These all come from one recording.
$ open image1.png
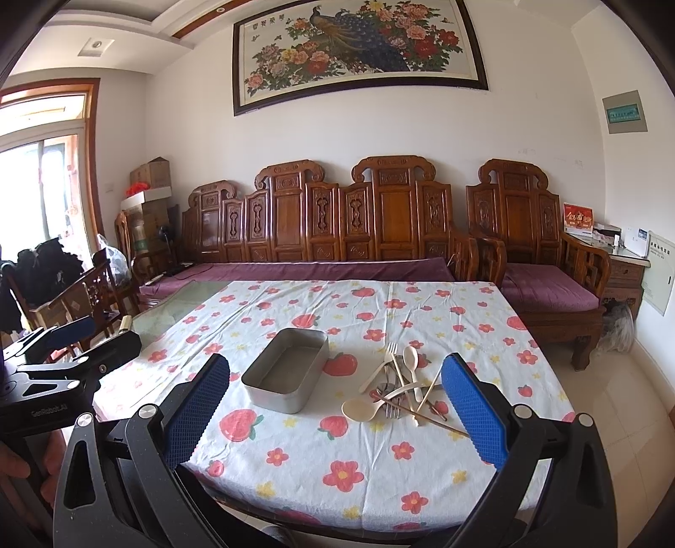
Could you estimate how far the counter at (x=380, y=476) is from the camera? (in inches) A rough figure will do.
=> 12 inches
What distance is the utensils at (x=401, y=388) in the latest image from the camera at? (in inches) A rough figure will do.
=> 17 inches
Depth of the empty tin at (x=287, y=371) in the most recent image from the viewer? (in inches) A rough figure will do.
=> 21 inches
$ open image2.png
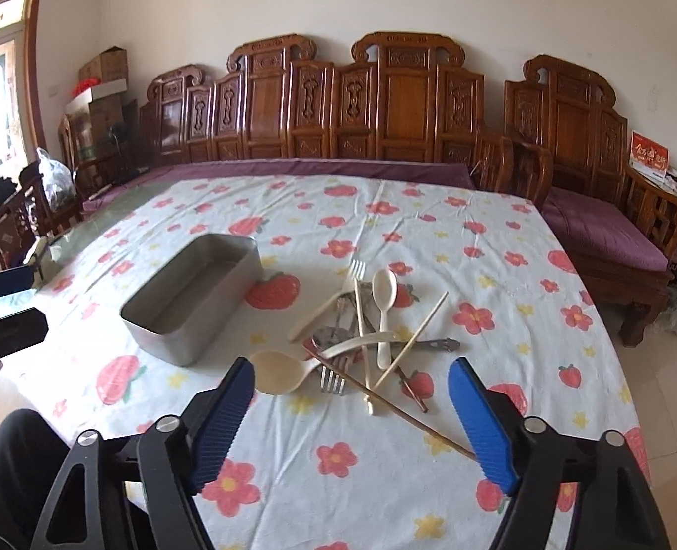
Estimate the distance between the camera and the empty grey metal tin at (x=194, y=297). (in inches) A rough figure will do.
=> 16 inches
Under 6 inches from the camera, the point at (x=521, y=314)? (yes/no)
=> no
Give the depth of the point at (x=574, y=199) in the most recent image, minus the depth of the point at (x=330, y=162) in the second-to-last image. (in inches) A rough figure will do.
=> -24 inches
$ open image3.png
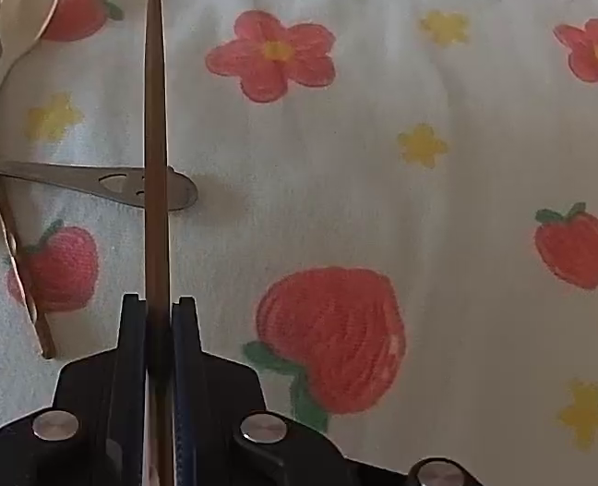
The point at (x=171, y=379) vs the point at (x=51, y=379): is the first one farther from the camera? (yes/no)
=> no
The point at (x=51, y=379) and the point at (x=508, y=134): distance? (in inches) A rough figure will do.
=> 8 inches
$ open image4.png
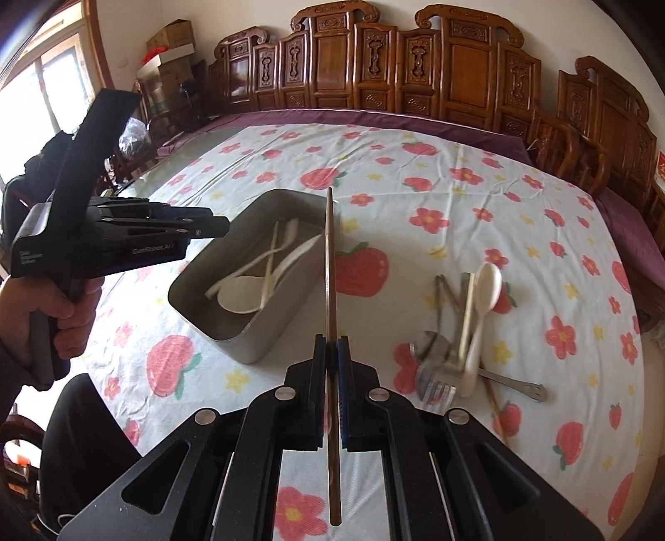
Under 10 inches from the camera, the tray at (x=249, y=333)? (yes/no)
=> yes
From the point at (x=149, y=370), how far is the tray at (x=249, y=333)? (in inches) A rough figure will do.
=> 7 inches
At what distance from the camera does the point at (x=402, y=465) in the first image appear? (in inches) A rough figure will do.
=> 12 inches
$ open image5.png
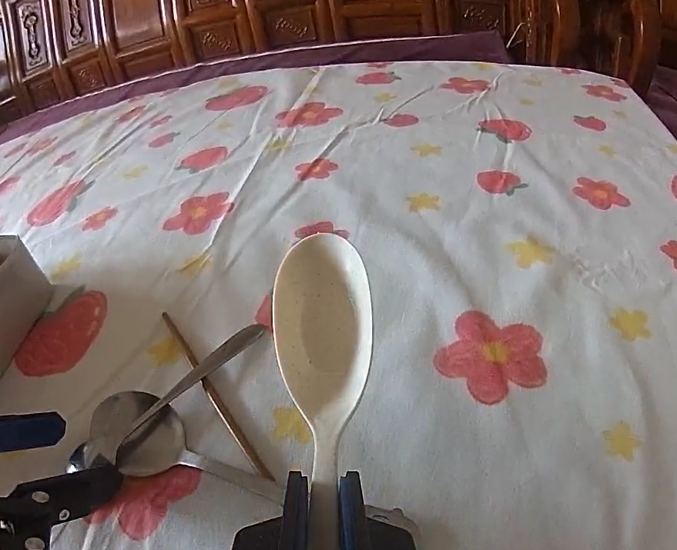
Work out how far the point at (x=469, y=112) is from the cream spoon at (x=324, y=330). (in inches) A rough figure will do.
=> 14 inches
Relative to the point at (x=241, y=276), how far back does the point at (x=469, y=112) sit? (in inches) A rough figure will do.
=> 6 inches
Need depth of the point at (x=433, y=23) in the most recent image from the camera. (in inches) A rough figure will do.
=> 42 inches
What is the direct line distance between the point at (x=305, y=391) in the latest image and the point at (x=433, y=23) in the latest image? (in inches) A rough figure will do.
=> 47 inches
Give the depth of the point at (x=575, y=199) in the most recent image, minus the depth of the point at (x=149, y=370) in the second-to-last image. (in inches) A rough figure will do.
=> 3 inches
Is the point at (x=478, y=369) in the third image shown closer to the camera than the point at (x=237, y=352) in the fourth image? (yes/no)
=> yes
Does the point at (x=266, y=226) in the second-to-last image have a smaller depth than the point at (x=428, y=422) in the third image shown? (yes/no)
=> no
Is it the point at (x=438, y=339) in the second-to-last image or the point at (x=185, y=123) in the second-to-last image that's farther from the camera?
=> the point at (x=185, y=123) in the second-to-last image
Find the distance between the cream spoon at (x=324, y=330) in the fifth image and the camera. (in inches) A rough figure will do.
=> 6 inches
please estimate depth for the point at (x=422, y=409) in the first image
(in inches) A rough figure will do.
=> 16 inches
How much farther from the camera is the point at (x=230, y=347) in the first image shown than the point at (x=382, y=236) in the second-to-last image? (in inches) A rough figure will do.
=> 12 inches
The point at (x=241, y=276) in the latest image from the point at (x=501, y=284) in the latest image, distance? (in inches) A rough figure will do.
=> 6 inches
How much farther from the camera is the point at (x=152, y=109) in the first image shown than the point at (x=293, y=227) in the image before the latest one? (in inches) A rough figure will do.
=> 52 inches
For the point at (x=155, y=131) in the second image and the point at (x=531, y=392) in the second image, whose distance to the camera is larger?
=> the point at (x=155, y=131) in the second image
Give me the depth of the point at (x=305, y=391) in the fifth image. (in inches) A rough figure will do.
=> 6 inches
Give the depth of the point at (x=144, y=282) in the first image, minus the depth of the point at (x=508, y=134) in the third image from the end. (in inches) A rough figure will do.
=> 53 inches
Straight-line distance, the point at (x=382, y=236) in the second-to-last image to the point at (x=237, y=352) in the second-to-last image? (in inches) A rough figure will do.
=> 9 inches
